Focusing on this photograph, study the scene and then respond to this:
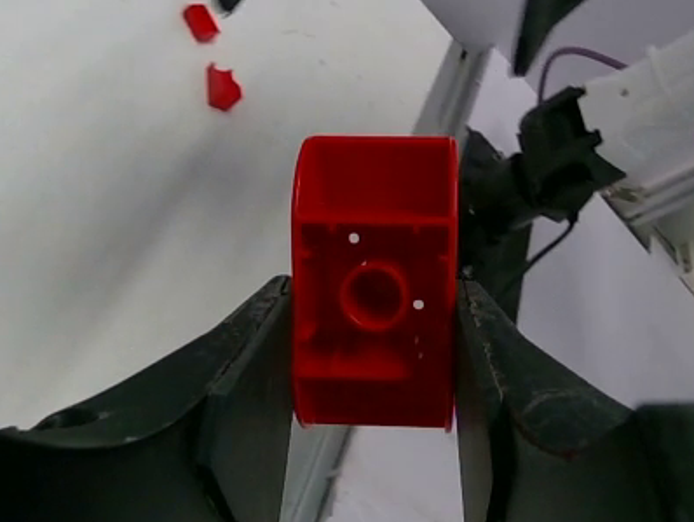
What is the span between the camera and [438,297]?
132 millimetres

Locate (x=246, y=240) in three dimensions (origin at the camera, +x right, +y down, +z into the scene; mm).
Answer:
(-63, -14, 444)

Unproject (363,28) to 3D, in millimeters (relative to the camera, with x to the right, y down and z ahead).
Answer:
(16, -221, 640)

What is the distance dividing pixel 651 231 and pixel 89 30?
814 mm

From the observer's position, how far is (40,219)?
1.175 feet

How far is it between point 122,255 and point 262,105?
17.5cm

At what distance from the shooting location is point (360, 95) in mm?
593

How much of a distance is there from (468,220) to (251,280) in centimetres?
24.5

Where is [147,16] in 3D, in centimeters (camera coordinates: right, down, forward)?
(-13.4, -16.4, 46.0)

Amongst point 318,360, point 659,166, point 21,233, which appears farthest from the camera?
point 659,166

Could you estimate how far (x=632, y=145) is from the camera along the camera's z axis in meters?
0.50

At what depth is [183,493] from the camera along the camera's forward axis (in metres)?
0.07

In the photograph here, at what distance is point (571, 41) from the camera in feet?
2.57

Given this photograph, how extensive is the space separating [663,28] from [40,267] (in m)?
0.70

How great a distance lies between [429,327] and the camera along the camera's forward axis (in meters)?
0.13

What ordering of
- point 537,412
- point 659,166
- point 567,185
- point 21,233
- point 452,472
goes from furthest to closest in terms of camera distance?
1. point 659,166
2. point 567,185
3. point 452,472
4. point 21,233
5. point 537,412

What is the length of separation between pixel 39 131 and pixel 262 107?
6.66 inches

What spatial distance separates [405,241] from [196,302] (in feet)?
0.94

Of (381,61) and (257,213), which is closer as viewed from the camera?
(257,213)

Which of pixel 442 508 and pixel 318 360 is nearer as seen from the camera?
pixel 318 360

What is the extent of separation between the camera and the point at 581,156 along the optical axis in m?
0.52

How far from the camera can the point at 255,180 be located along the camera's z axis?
18.46 inches

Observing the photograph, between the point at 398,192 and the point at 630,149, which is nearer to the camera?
the point at 398,192
